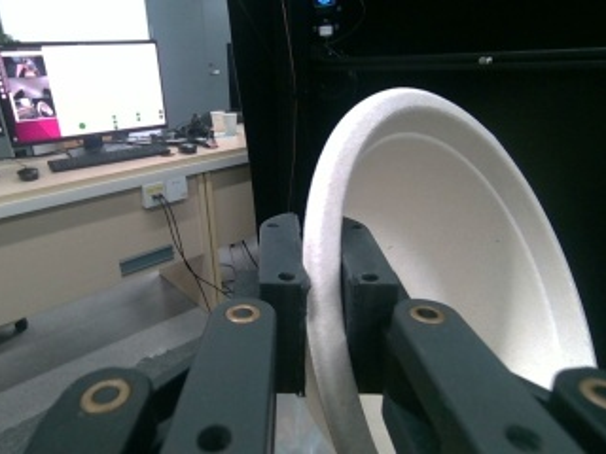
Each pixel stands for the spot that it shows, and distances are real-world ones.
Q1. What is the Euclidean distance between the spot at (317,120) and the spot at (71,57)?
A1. It's about 0.95 meters.

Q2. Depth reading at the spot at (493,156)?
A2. That's 0.18 meters.

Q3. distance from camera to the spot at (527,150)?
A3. 0.99 meters or so.

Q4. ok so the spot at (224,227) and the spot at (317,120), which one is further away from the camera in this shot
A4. The spot at (224,227), I'd say.

